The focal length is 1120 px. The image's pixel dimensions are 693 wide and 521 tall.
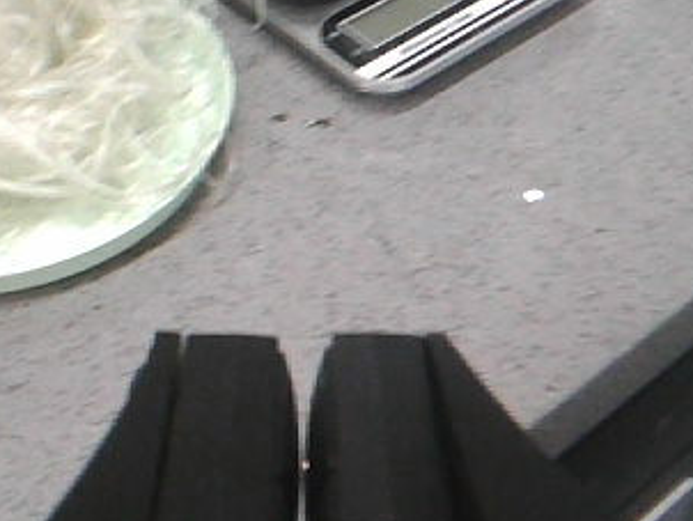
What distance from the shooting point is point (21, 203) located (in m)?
0.383

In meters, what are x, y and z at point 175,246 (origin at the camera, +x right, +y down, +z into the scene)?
(-0.061, -0.005, 0.402)

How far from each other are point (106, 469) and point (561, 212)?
33.9 cm

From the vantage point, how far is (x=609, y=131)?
1.451 ft

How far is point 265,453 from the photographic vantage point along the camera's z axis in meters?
0.096

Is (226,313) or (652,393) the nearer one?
(226,313)

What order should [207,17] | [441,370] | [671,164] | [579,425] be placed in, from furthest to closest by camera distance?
[207,17]
[671,164]
[579,425]
[441,370]

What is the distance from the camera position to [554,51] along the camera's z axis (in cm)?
47.6

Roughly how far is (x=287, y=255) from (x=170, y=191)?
0.048 metres

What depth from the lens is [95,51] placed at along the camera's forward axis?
404 mm

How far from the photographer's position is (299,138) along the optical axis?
0.438 m

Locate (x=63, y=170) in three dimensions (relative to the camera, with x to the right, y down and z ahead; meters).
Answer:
(-0.096, -0.030, 0.378)

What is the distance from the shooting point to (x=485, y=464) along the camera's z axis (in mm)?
91

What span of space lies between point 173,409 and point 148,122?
12.84 inches

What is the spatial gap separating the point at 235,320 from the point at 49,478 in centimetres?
7.8

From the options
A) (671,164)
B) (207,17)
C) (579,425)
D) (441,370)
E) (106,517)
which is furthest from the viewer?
(207,17)

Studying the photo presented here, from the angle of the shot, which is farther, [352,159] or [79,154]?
[352,159]

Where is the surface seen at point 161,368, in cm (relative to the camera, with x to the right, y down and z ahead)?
(-1.7, 1.0, 10.7)

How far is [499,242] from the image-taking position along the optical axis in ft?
1.323

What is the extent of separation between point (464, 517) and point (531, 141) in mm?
362

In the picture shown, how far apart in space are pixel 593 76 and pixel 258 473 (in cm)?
39.8

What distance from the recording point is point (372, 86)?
43.3 cm
